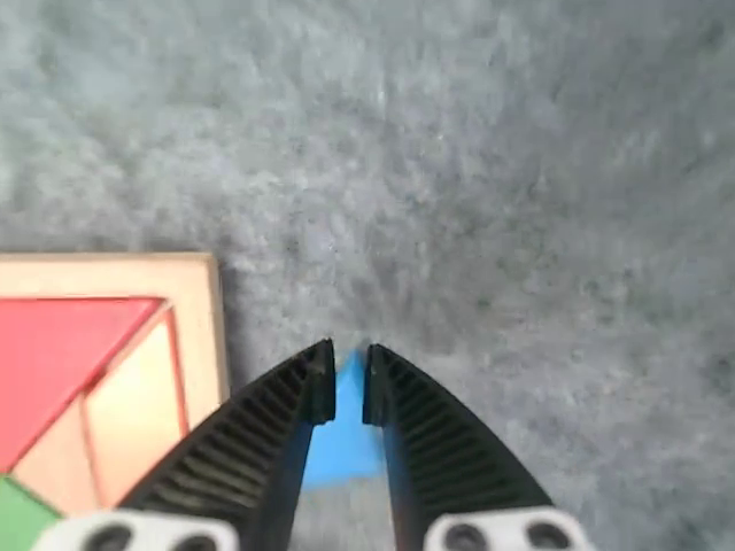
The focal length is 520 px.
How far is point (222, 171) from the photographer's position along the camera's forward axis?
126mm

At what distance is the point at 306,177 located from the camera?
12.5cm

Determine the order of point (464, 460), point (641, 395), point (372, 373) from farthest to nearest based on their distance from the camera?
point (641, 395) > point (372, 373) > point (464, 460)

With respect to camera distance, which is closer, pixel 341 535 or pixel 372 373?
pixel 372 373

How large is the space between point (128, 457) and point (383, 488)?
70 millimetres

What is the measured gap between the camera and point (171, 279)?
12.5 centimetres

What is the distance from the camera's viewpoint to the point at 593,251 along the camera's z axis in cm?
12.7

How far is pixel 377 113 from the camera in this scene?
0.12 meters

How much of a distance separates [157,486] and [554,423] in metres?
0.10

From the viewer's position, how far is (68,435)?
0.14m

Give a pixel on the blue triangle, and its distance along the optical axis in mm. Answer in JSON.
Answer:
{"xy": [342, 450], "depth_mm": 146}

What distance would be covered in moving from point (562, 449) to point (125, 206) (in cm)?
13.1

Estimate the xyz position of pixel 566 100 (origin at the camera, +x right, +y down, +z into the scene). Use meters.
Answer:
(0.046, -0.038, 0.117)

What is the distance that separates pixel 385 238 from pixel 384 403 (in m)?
0.04

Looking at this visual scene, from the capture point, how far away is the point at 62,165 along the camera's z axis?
12.7 centimetres

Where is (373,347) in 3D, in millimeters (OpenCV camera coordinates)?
(3, 18, 124)

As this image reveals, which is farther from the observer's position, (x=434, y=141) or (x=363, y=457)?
(x=363, y=457)

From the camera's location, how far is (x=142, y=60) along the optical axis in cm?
11.9
